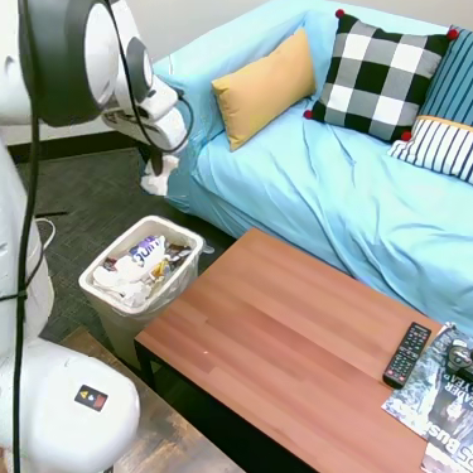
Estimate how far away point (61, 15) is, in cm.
32.4
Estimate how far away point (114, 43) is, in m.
0.362
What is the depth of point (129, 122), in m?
0.920
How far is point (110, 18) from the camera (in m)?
0.363
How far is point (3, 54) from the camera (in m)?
0.329
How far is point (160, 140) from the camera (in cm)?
88.8
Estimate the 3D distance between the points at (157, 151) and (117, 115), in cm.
9.8
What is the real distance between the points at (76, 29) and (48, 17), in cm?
1.8
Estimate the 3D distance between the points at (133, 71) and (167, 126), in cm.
14.3
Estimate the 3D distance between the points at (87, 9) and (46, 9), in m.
0.028
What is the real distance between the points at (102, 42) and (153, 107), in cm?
47.9
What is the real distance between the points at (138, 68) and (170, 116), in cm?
13.9
